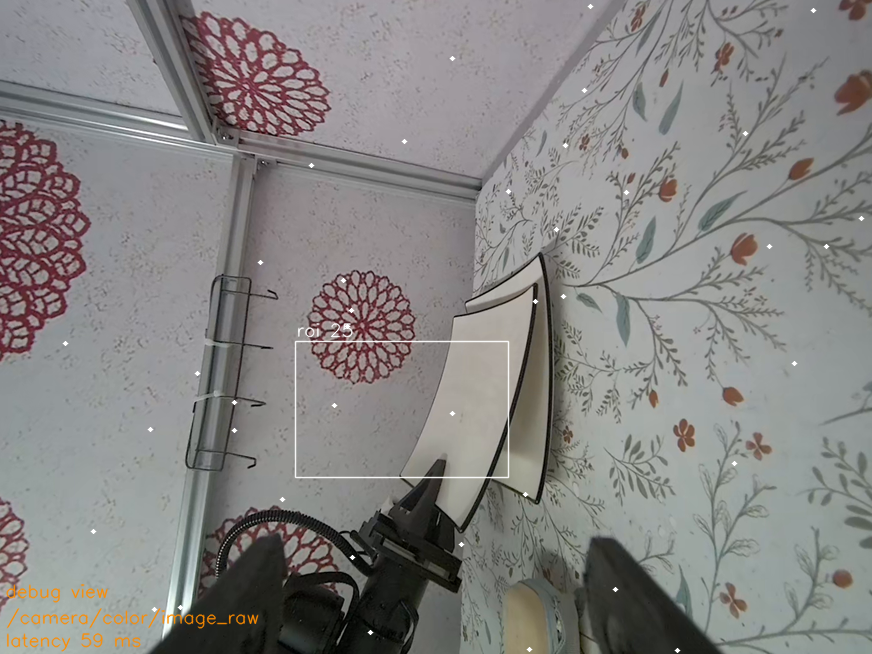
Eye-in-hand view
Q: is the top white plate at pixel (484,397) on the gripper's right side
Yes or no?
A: yes
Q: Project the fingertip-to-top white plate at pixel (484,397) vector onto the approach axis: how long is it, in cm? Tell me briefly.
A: About 30.2 centimetres along the axis.
